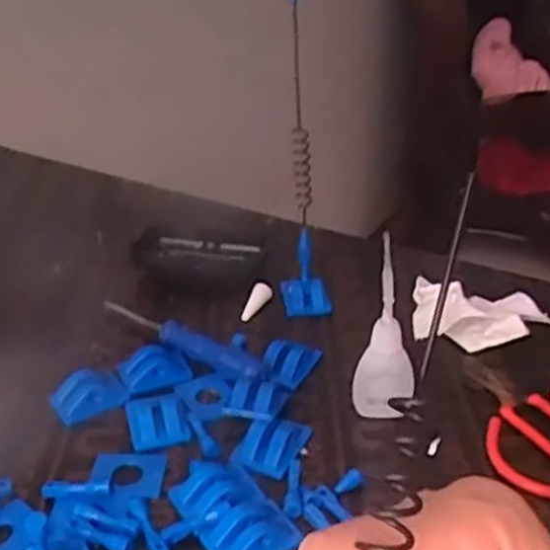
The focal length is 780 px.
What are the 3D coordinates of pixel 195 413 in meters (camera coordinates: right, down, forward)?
(-0.050, 0.086, 0.484)

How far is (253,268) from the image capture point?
624mm

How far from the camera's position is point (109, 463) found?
1.470 ft

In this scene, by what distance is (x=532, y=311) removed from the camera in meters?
0.551

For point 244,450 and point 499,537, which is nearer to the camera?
point 499,537

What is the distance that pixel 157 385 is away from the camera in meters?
0.512

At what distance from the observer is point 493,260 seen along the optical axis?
1.923 meters

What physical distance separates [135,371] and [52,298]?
0.140m

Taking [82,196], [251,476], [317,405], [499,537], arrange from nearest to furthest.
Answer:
[499,537]
[251,476]
[317,405]
[82,196]

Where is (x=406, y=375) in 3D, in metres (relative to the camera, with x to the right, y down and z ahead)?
(0.079, 0.060, 0.467)

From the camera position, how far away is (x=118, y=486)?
1.423ft

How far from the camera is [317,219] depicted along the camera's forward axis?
7.281 feet

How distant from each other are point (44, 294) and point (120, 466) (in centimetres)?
22.4

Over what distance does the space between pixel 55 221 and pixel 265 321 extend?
0.954 feet

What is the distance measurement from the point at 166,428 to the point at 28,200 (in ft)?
1.377

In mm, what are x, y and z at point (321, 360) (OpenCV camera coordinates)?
(32, 59, 535)

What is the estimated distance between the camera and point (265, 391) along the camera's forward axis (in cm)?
48.4

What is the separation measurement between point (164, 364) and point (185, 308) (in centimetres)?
10.0

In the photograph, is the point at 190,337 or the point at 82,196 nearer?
the point at 190,337

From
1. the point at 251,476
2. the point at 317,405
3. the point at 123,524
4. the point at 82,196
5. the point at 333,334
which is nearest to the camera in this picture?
the point at 123,524

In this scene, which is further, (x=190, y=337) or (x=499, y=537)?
(x=190, y=337)

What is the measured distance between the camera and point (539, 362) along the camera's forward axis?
1.717 feet

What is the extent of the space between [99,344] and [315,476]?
20.1cm
